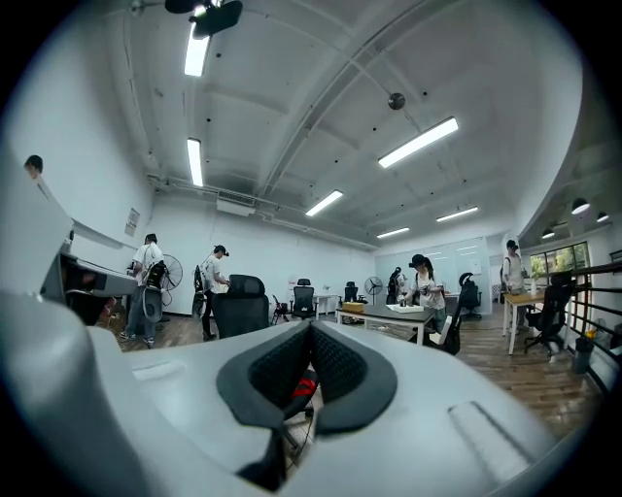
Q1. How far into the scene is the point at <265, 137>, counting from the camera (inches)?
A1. approx. 86.5 inches

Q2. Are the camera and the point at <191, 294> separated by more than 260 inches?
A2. no

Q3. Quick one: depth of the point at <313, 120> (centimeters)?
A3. approx. 191.5 centimeters

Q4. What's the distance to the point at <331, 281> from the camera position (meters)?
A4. approx. 5.228 meters

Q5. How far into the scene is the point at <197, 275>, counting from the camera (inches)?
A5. approx. 77.7 inches

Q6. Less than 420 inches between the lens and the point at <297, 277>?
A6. yes

